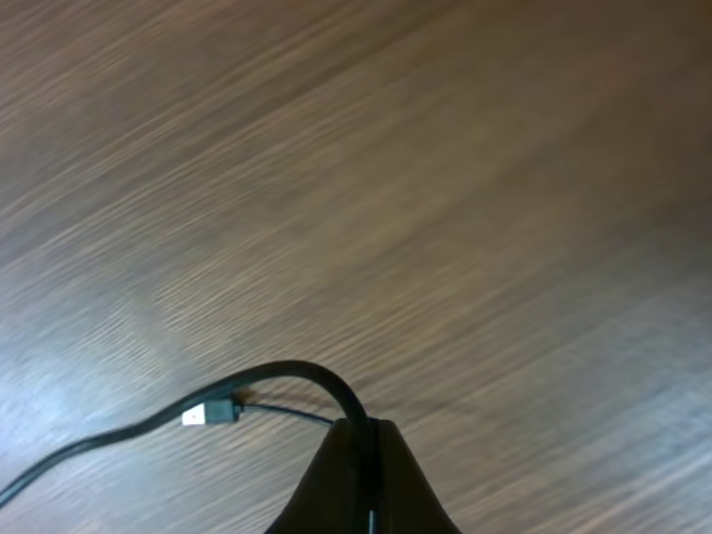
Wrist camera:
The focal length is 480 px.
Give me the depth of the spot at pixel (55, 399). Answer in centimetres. 25.1 cm.
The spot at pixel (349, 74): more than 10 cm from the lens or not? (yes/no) Yes.
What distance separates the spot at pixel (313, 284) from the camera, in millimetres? 242 mm.
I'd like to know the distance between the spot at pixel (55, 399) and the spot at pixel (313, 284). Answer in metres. 0.148 m.
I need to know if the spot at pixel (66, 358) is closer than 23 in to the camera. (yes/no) Yes.
